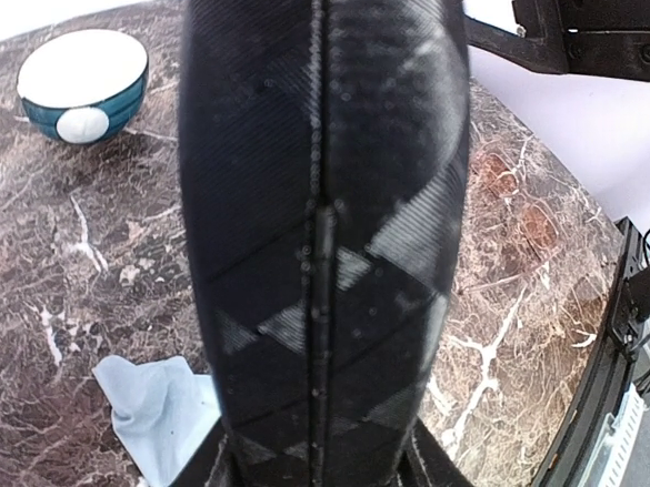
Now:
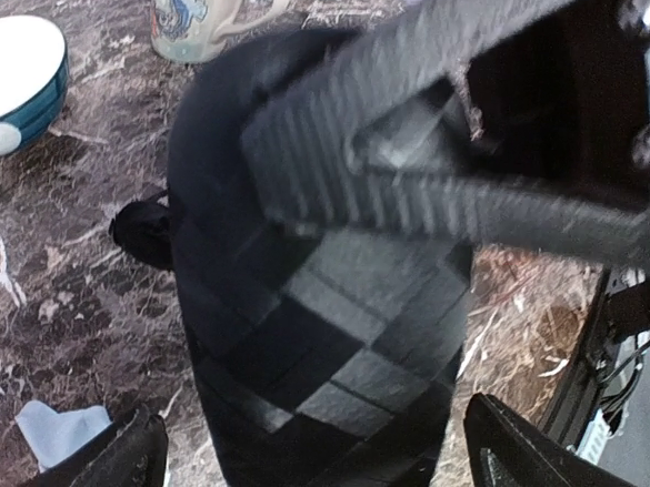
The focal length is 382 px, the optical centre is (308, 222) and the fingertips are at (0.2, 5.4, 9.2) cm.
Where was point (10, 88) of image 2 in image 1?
[99, 81]
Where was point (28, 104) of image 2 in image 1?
[119, 95]
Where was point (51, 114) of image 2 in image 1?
[135, 110]
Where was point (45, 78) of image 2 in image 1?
[133, 76]
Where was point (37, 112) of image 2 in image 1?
[126, 103]
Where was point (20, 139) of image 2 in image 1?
[107, 127]
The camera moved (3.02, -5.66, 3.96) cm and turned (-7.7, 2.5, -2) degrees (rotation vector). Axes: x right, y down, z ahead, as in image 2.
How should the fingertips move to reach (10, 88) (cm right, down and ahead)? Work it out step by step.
Same point in image 1: (99, 81)
Lens distortion: too large to triangulate
Depth by eye ≈ 18.3 cm
Right of the camera ≈ -19.2 cm
Down from the camera ≈ -8.6 cm
Offset = (right, down, depth) - fingertips = (-19.2, -8.6, 18.3) - (0.2, 5.4, 9.2) = (-19.4, -14.0, 9.1) cm
Between the fingers? no
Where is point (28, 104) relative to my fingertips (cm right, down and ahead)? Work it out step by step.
Same point in image 1: (119, 95)
Lens distortion: too large to triangulate
Depth by eye ≈ 18.7 cm
Right of the camera ≈ -17.6 cm
Down from the camera ≈ -7.4 cm
Offset = (right, down, depth) - fingertips = (-17.6, -7.4, 18.7) - (0.2, 5.4, 9.2) = (-17.8, -12.8, 9.5) cm
Between the fingers? no
